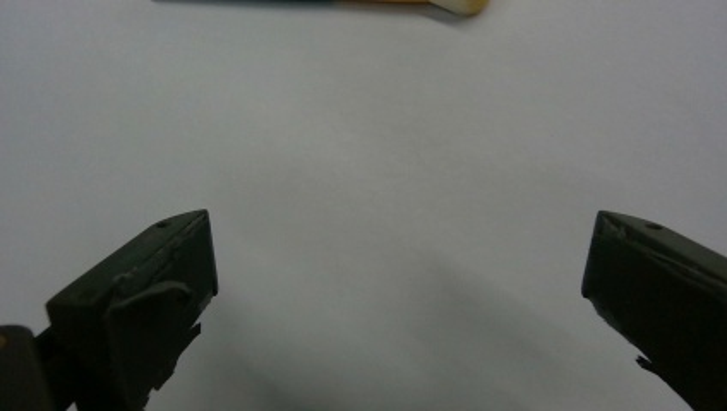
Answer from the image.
Give the depth of the surface at (261, 26) relative to the camera. In cm, please. A rough figure will do. ~18 centimeters
What's the camera depth reading for the surface at (715, 213) (cm)? A rough figure will do. ~14 centimeters
What is the true 3D distance from the surface at (261, 26) to the surface at (357, 182) (cm)? A rough figure will do. ~10 centimeters
Is the surface at (210, 113) or the surface at (443, 327) the nearer one? The surface at (443, 327)
What is the depth value of the surface at (544, 35) (cm)? A rough figure will do. ~17 centimeters
What's the z-distance of the surface at (575, 199) from the camera (cm)? A rough figure will do. ~15 centimeters
What's the camera's distance to the surface at (357, 182) (cm)? A rough figure will do. ~15 centimeters
Estimate the distance that separates the surface at (715, 213) and the surface at (575, 199). In cm, please. A rough figure will do. ~5 centimeters
